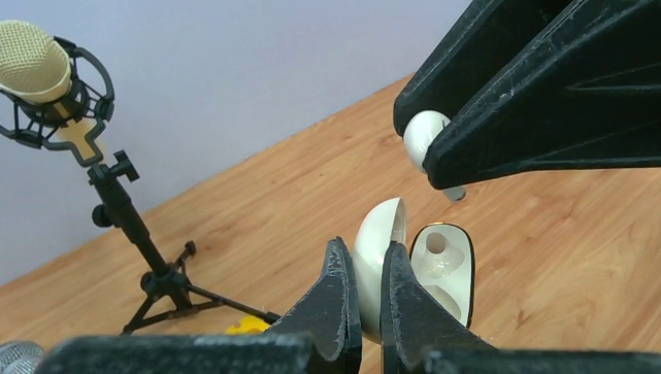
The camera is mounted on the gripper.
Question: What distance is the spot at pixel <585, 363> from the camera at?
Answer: about 0.032 metres

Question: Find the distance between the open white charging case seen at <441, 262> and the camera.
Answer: about 0.149 metres

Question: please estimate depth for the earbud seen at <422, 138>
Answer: about 0.116 metres

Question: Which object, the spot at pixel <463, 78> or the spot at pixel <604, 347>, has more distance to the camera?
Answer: the spot at pixel <604, 347>

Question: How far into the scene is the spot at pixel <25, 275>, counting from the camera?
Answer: about 0.619 metres

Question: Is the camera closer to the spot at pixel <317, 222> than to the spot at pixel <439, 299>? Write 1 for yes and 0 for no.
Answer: 0

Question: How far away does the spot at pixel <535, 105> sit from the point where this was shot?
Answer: about 0.100 metres

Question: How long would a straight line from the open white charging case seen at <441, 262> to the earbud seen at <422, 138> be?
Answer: about 0.053 metres

